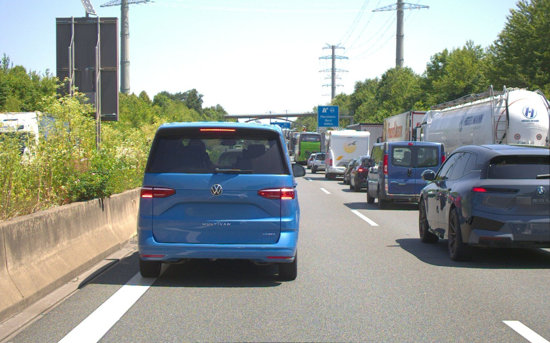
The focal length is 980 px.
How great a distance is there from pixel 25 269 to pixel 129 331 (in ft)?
7.24

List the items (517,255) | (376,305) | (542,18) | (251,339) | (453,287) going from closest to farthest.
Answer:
(251,339) < (376,305) < (453,287) < (517,255) < (542,18)

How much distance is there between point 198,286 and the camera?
11.2 metres

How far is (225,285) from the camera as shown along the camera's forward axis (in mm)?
11244

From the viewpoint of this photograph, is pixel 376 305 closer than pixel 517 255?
Yes

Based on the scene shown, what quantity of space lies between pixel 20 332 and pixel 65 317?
0.45 meters

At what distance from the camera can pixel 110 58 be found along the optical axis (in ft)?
65.1

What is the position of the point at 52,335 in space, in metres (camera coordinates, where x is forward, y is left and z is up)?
(8.20, 1.84, -1.39)

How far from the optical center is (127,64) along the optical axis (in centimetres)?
1999

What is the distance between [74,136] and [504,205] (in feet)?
21.7

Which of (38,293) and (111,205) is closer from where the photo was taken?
(38,293)

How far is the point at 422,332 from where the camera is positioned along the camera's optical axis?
848cm

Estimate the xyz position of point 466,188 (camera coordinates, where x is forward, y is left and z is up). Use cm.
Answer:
(1399, -275, -29)

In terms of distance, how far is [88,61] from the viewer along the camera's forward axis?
19850 mm

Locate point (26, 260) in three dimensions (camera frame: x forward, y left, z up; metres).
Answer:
(10.25, 2.58, -0.96)

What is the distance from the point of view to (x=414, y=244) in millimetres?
16803

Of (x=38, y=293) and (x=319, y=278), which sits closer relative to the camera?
(x=38, y=293)

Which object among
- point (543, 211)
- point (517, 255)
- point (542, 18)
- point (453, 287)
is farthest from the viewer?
point (542, 18)

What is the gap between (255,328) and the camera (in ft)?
28.1

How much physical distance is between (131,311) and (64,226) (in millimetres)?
2990

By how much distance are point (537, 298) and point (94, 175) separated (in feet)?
22.4

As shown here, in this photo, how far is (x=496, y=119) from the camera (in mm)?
32245

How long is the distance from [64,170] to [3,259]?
3.81 m
